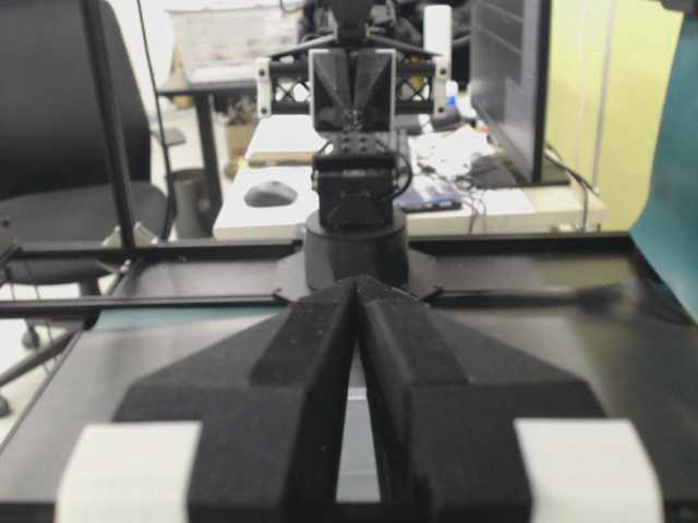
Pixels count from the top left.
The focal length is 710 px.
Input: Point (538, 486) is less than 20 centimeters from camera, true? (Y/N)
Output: Y
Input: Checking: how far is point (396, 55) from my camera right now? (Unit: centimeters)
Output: Around 60.0 centimeters
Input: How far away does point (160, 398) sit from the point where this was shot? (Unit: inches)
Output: Around 3.2 inches
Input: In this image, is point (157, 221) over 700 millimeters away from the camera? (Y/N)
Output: Y
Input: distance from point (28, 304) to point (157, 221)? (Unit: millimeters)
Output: Around 865 millimeters
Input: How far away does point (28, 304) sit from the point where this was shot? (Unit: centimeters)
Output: Around 79.0 centimeters
